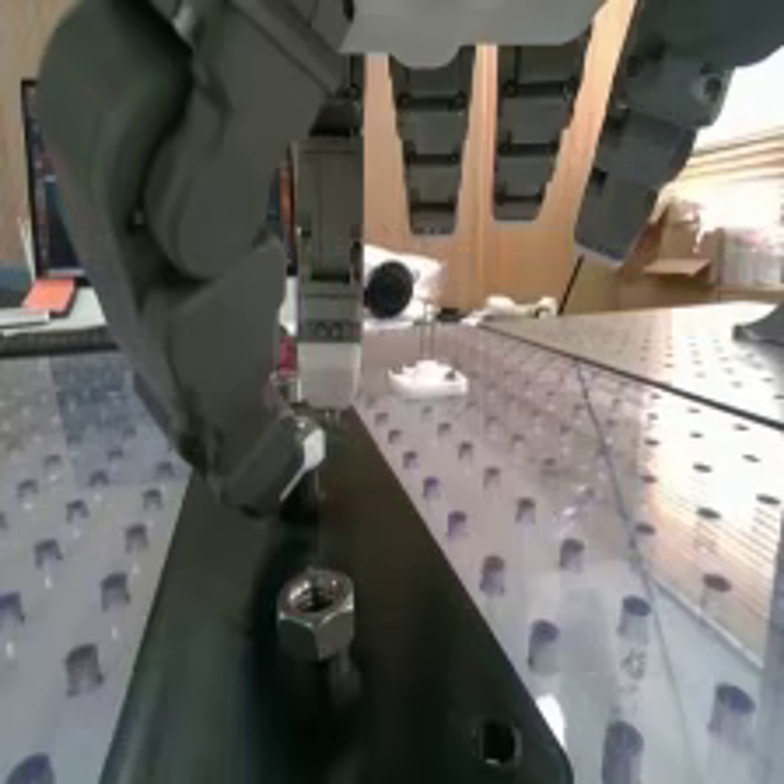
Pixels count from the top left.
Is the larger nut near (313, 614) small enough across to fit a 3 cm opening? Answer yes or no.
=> Yes.
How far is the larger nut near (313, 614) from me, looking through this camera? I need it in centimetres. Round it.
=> About 8 cm.
